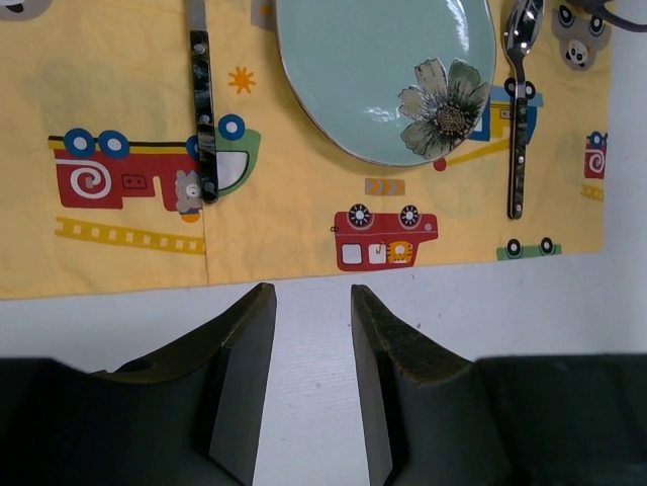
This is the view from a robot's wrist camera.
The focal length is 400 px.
Operator: Tell me the distance from the camera to point <514, 141>.
Robot: 381 mm
Operator: By how much does the camera's distance to point <355, 28> exceed its distance to point <211, 378>?
Robot: 236 mm
Operator: Give the depth of point <158, 326> relative to the camera.
Robot: 279 mm
